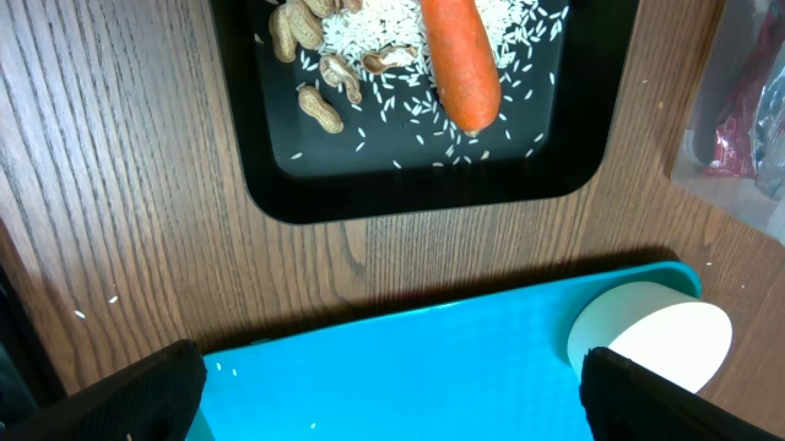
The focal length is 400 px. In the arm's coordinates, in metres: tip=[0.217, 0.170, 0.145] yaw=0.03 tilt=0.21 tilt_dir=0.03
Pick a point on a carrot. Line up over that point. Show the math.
Carrot: pixel (461, 54)
Spot straight below the gripper: (337, 166)
Error right in the picture: about 0.059 m
Error up in the picture: about 0.061 m
Picture right, in the arm's axes = (cos(yaw), sin(yaw)) = (cos(0.03), sin(0.03)) = (1.000, 0.030)
Picture up, in the arm's axes = (-sin(yaw), cos(yaw)) = (-0.030, 1.000)
Move = error right * picture right + error up * picture up = 0.059 * (1.000, 0.030) + 0.061 * (-0.030, 1.000) = (0.057, 0.063) m
New position = tip + move = (0.217, 0.170) + (0.057, 0.063) = (0.274, 0.233) m
Distance to move = sqrt(0.057^2 + 0.063^2) = 0.085 m
Already lined up (within 0.02 m)? 0.085 >= 0.02, so no
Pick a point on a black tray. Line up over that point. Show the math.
Black tray: pixel (339, 184)
Spot straight below the gripper: (337, 166)
Error right in the picture: about 0.001 m
Error up in the picture: about -0.009 m
Picture right, in the arm's axes = (cos(yaw), sin(yaw)) = (cos(0.03), sin(0.03)) = (1.000, 0.030)
Picture up, in the arm's axes = (-sin(yaw), cos(yaw)) = (-0.030, 1.000)
Move = error right * picture right + error up * picture up = 0.001 * (1.000, 0.030) + (-0.009) * (-0.030, 1.000) = (0.001, -0.009) m
New position = tip + move = (0.217, 0.170) + (0.001, -0.009) = (0.218, 0.161) m
Distance to move = sqrt(0.001^2 + (-0.009)^2) = 0.009 m
Already lined up (within 0.02 m)? 0.009 < 0.02, so yes
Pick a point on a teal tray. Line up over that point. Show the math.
Teal tray: pixel (450, 371)
Spot straight below the gripper: (337, 166)
Error right in the picture: about 0.082 m
Error up in the picture: about -0.179 m
Picture right, in the arm's axes = (cos(yaw), sin(yaw)) = (cos(0.03), sin(0.03)) = (1.000, 0.030)
Picture up, in the arm's axes = (-sin(yaw), cos(yaw)) = (-0.030, 1.000)
Move = error right * picture right + error up * picture up = 0.082 * (1.000, 0.030) + (-0.179) * (-0.030, 1.000) = (0.087, -0.177) m
New position = tip + move = (0.217, 0.170) + (0.087, -0.177) = (0.304, -0.007) m
Distance to move = sqrt(0.087^2 + (-0.177)^2) = 0.197 m
Already lined up (within 0.02 m)? 0.197 >= 0.02, so no
